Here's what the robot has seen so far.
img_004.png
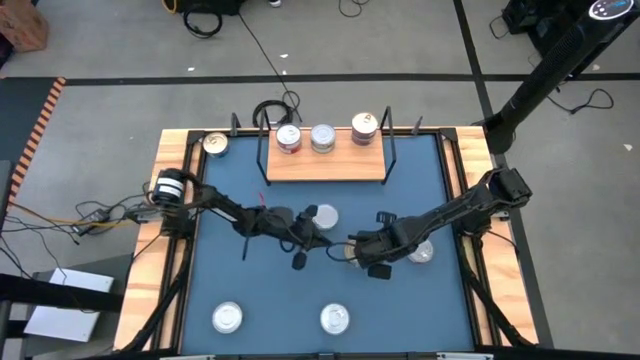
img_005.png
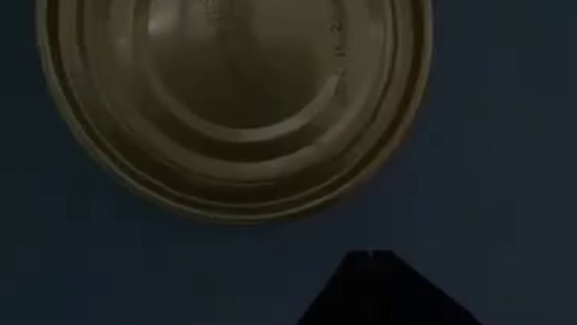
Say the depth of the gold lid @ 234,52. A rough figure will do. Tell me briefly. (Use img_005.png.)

The distance between the lens and the gold lid @ 234,52 is 0.14 metres.

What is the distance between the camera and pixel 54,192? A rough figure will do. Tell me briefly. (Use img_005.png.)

Relative to the camera, pixel 54,192 sits at a depth of 0.14 metres.

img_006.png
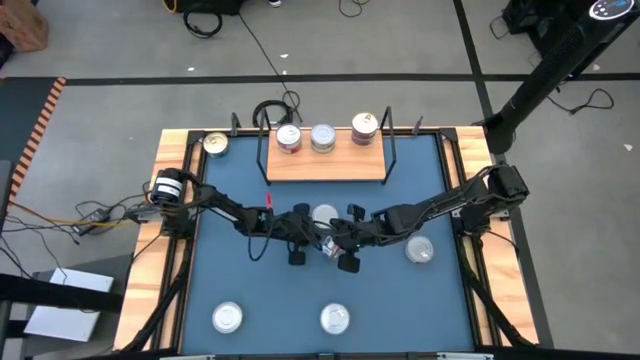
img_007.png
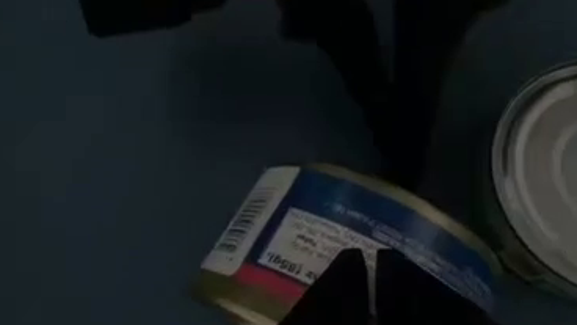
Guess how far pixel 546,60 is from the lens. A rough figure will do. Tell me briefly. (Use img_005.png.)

Pixel 546,60 is at a depth of 0.15 metres.

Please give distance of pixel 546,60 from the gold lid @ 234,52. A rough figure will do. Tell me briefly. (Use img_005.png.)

distance from pixel 546,60 to the gold lid @ 234,52 is roughly 0.10 metres

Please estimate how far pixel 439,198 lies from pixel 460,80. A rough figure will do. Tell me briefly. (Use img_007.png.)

The straight-line distance between pixel 439,198 and pixel 460,80 is 0.05 metres.

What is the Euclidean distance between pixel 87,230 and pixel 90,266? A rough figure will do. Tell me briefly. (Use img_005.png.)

distance from pixel 87,230 to pixel 90,266 is roughly 0.01 metres

